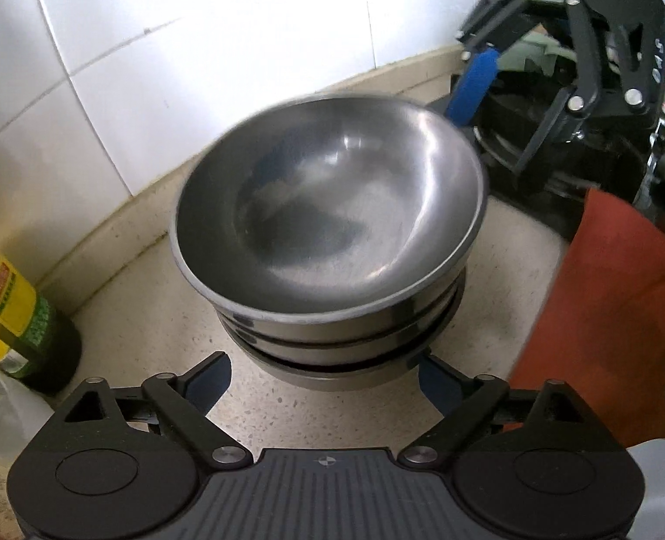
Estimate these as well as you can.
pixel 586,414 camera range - 6.1 centimetres
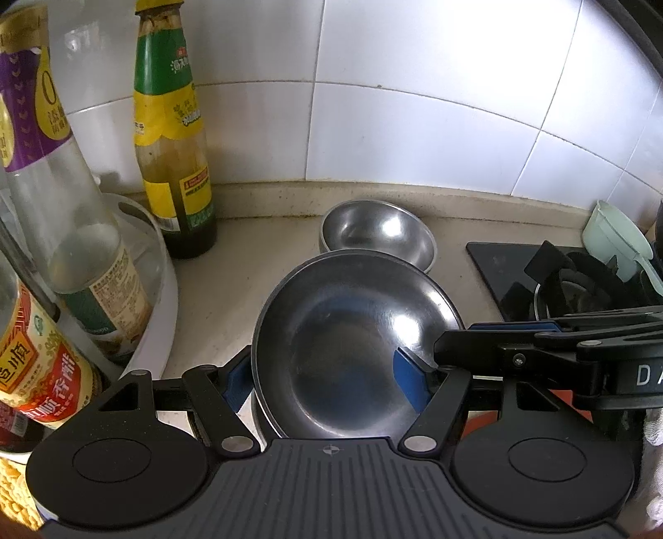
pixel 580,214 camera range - 44.8 centimetres
